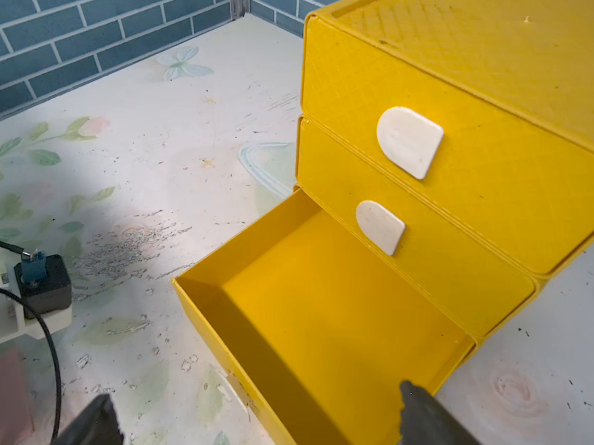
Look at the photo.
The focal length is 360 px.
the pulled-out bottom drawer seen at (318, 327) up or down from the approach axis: down
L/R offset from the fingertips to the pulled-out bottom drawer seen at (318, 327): right 5.9 centimetres
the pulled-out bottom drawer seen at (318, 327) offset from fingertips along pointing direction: 18.2 centimetres
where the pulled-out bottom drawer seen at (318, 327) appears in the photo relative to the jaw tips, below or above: above
